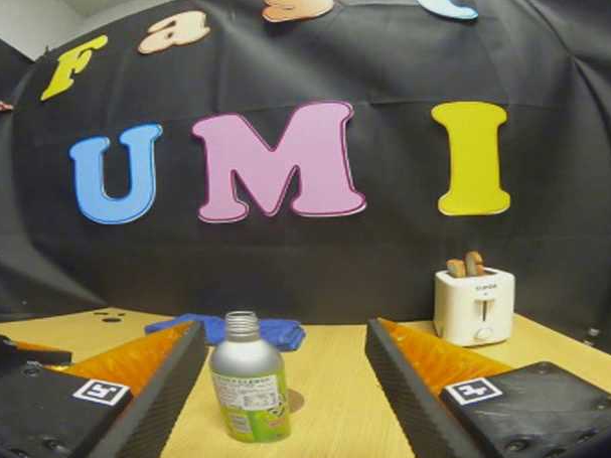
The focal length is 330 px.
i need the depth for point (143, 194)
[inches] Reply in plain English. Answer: Measured from the camera, point (143, 194) is 32.7 inches away.
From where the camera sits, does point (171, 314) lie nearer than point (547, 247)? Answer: No.
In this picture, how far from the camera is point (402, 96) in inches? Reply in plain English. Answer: From where the picture was taken, point (402, 96) is about 29.4 inches away.
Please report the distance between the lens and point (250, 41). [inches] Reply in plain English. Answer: From the viewpoint of this photo, point (250, 41) is 31.4 inches away.
